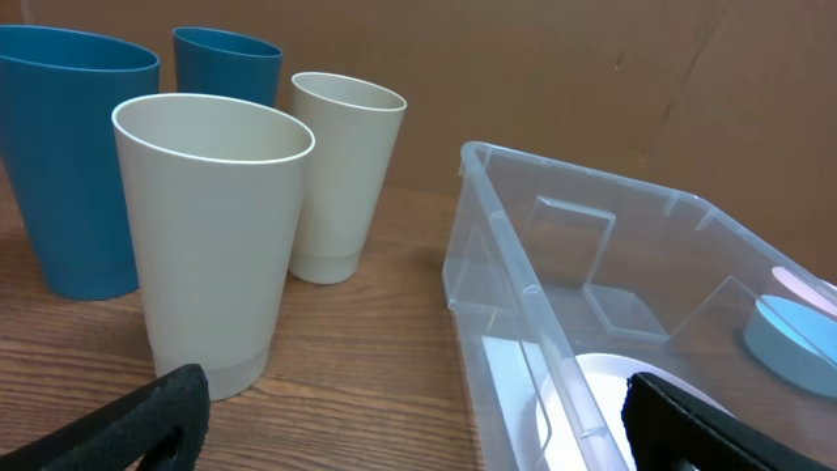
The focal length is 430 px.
to point at the blue cup near (73, 72) how must the gripper move in left right and up down
Use cm.
Left 18 cm, up 5 cm
How much further along its pointing direction must the tool tip go to reach the level of the blue cup near (73, 72), in cm?
17 cm
